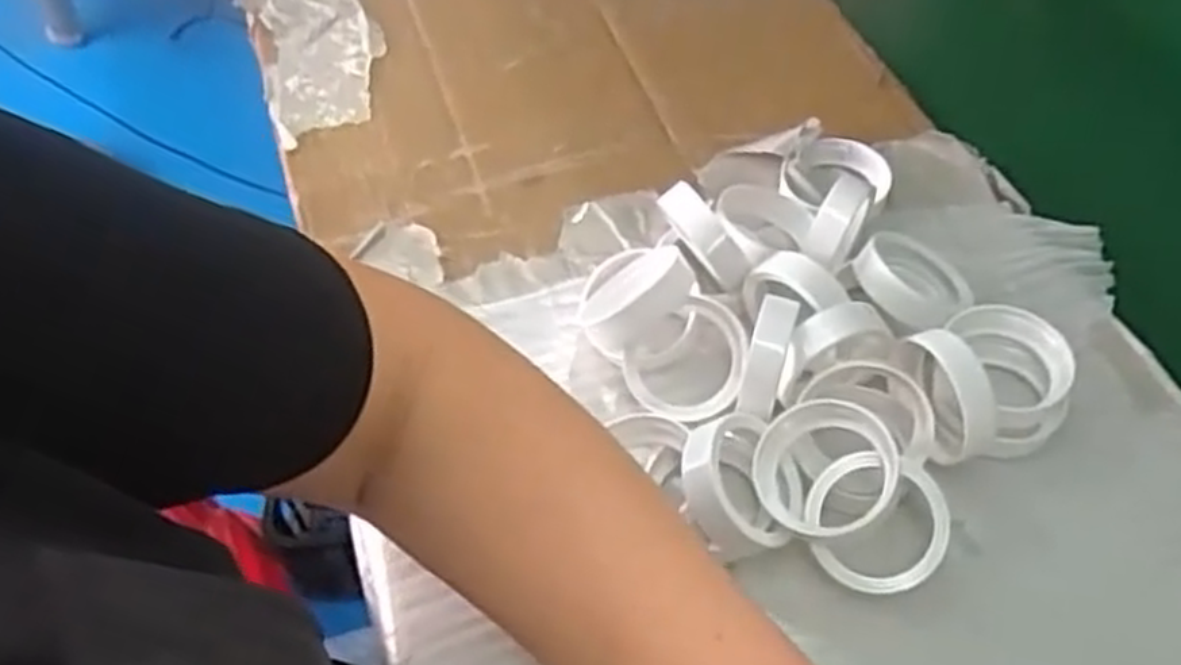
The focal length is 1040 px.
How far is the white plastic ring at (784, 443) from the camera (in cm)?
39.2
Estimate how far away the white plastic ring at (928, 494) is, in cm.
39.0
